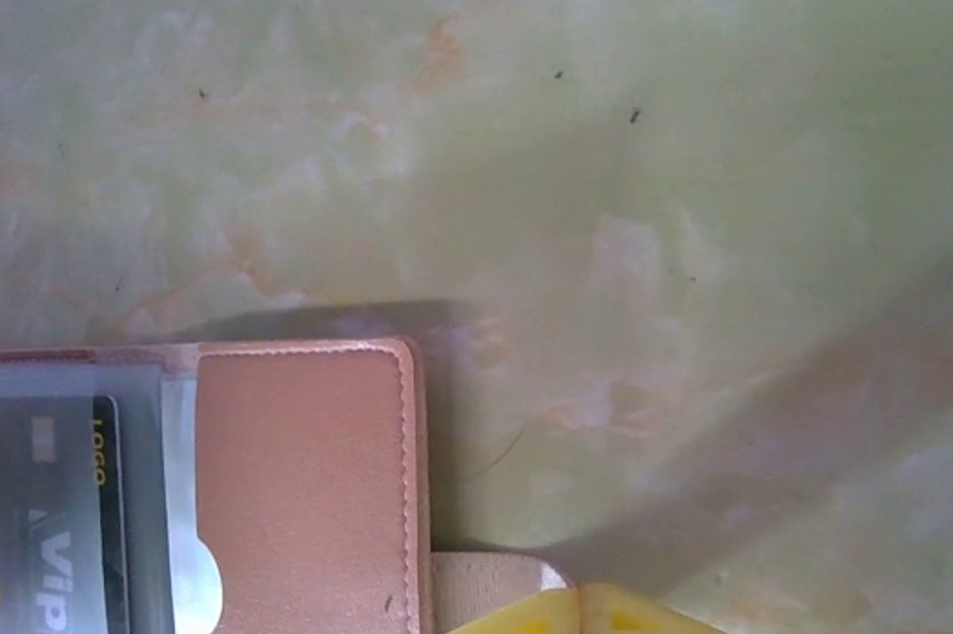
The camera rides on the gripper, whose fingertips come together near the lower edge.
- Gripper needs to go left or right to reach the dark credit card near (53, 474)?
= left
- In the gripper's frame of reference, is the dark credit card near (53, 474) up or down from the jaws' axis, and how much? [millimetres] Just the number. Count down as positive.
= 25
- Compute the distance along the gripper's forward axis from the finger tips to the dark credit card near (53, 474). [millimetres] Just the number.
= 67
